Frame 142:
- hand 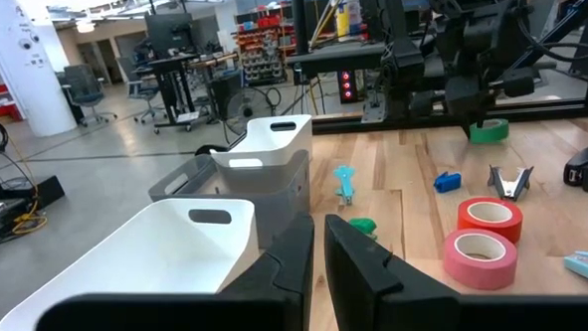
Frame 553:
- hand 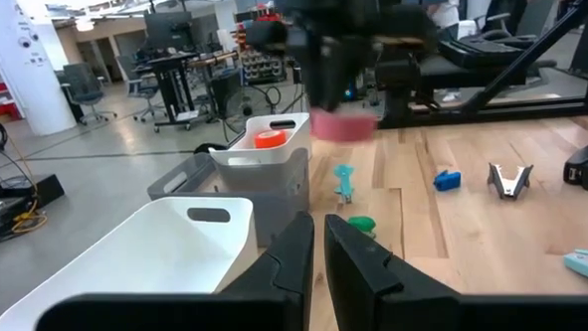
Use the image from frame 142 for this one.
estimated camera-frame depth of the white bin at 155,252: 40 cm
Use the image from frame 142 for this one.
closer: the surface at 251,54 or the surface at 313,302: The surface at 313,302
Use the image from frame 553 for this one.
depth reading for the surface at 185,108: 383 cm
